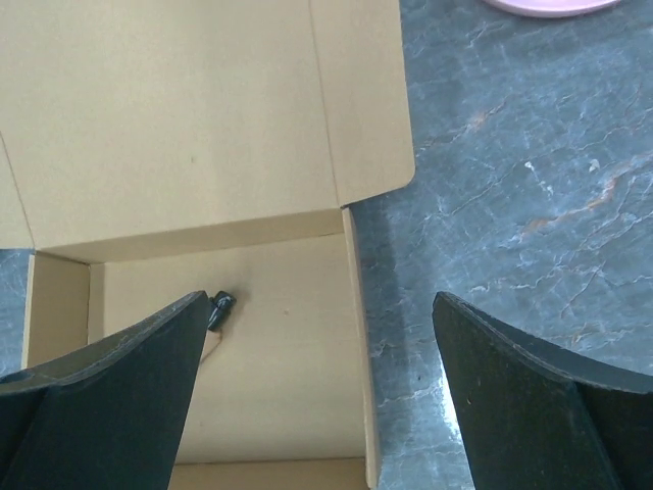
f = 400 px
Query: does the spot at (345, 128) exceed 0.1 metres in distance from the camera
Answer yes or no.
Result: Yes
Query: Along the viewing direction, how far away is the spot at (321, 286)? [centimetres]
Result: Approximately 33.0 centimetres
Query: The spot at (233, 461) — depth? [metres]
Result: Approximately 0.315 metres
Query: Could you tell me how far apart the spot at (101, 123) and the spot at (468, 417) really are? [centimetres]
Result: Approximately 29.1 centimetres
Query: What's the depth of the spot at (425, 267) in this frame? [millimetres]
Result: Approximately 319 millimetres
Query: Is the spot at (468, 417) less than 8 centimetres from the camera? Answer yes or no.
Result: No
